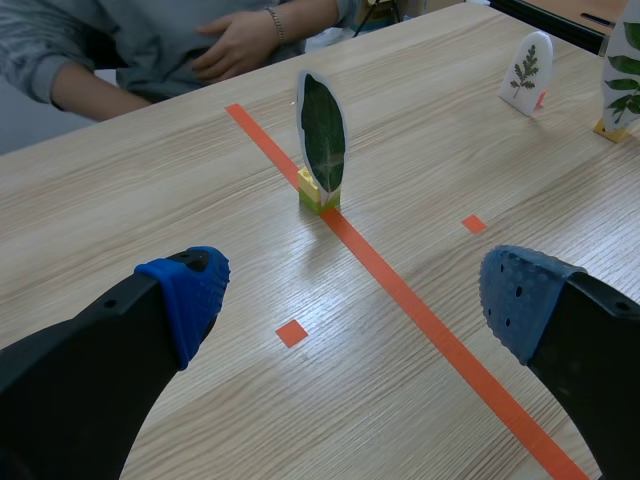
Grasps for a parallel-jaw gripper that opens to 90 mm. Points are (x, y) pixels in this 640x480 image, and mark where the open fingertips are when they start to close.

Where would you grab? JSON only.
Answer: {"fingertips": [[278, 103], [357, 108]]}

